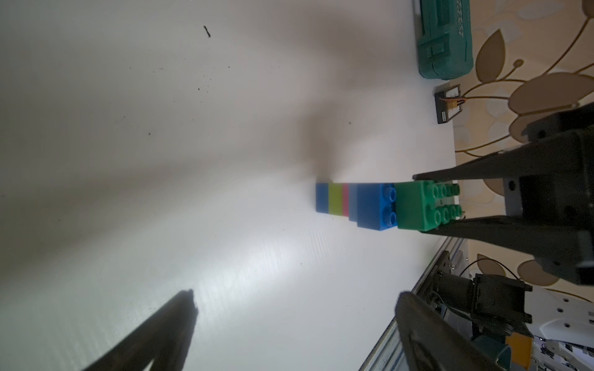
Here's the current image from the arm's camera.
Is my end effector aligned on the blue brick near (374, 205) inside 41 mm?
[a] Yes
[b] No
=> [b]
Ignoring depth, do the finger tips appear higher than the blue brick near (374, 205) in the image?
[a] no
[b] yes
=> [a]
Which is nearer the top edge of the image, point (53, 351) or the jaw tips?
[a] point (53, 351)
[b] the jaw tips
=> [b]
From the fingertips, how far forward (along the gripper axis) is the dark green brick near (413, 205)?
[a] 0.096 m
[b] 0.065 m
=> [b]
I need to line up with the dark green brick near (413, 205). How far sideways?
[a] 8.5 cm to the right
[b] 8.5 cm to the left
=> [a]
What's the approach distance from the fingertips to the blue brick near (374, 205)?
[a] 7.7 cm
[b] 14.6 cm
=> [a]
